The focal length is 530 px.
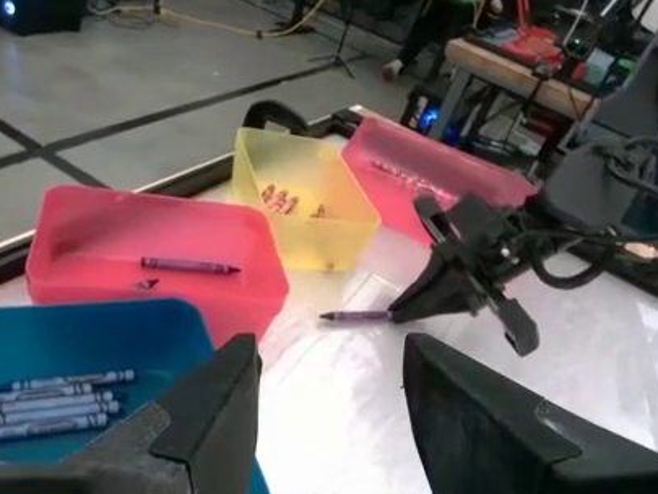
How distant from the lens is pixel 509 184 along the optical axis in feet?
2.46

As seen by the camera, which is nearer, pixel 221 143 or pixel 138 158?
pixel 138 158

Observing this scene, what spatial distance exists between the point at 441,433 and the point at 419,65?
11.031 feet

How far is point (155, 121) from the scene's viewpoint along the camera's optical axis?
78.84 inches

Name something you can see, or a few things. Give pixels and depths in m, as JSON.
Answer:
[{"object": "yellow bin", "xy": [304, 190], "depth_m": 0.636}]

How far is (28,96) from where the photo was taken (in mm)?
1840

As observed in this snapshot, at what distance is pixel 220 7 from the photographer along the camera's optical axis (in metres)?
3.21

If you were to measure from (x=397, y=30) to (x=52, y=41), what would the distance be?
6.374ft

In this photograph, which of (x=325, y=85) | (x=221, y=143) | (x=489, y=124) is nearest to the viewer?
(x=221, y=143)

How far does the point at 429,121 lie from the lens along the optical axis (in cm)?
207.4

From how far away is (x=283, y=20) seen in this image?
3344mm

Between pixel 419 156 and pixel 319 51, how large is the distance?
260.6 cm

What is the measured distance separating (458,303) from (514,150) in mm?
2080

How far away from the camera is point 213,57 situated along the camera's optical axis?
274.8cm

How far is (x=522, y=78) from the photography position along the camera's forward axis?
1.62 m

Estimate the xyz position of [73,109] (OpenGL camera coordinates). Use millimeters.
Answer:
(-940, 507, -1876)

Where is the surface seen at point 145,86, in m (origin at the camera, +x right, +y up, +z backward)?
(-0.791, 0.688, -2.224)

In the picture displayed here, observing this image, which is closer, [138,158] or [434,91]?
[138,158]
